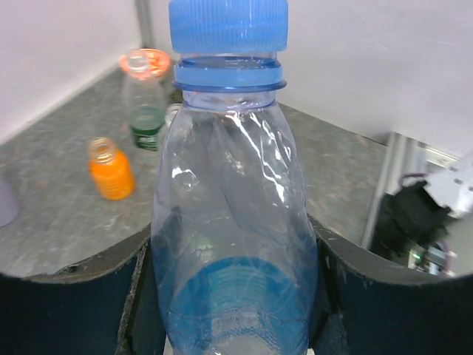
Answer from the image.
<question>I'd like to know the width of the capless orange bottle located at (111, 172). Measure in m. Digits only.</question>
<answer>0.06</answer>
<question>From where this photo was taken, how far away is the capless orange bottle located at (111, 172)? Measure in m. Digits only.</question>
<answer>0.46</answer>
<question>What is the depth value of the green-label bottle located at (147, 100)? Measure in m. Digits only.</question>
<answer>0.45</answer>
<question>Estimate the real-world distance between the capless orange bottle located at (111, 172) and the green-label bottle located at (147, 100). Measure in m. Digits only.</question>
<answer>0.13</answer>
